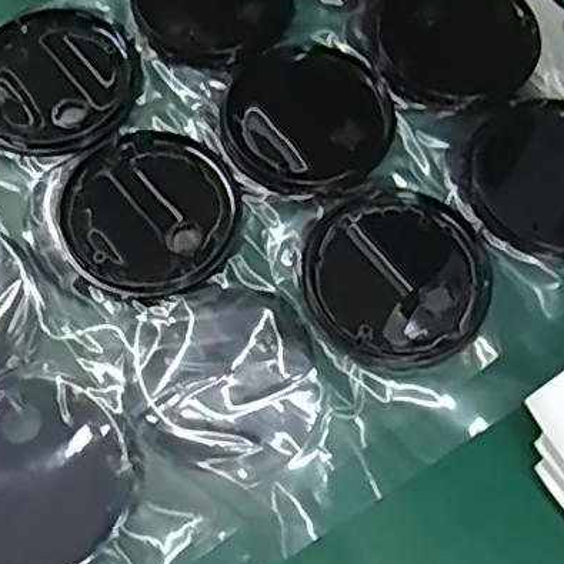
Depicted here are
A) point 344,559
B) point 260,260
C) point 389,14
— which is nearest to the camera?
point 344,559

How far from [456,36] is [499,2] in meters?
0.028

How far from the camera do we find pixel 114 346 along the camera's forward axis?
0.324 metres

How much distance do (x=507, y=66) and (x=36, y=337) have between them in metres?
0.244

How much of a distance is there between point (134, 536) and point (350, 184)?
168mm

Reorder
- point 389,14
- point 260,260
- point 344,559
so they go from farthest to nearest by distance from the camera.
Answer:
point 389,14 > point 260,260 > point 344,559

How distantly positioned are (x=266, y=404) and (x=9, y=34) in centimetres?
21.8

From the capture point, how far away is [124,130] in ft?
1.175

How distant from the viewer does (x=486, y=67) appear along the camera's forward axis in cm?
37.3

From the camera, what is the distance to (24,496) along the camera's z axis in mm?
304

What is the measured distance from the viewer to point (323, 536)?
301 millimetres

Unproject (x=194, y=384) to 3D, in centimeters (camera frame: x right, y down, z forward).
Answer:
(-3.4, 4.0, 31.6)

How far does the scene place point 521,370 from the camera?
0.322 metres

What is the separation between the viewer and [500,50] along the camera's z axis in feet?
1.226

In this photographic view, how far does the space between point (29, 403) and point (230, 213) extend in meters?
0.113

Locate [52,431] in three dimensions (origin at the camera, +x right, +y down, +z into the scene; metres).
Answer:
(-0.089, 0.058, 0.311)

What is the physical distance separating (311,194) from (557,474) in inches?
5.95

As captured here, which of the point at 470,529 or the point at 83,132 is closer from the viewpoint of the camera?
the point at 470,529

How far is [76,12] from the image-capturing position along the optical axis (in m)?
0.386

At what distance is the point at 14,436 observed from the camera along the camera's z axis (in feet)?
1.026

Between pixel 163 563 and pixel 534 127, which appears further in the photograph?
pixel 534 127

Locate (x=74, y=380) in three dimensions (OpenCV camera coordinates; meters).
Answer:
(-0.082, 0.039, 0.318)

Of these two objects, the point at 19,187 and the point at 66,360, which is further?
the point at 19,187
